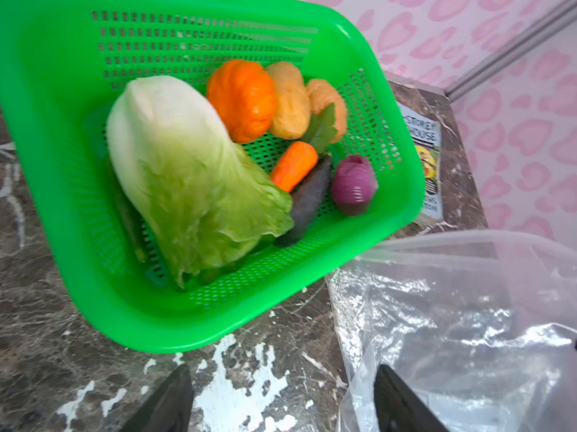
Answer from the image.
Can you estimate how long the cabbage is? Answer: 16.4 centimetres
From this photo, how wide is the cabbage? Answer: 9.3 centimetres
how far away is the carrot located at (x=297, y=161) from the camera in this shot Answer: 31.5 centimetres
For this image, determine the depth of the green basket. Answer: 20.1 centimetres
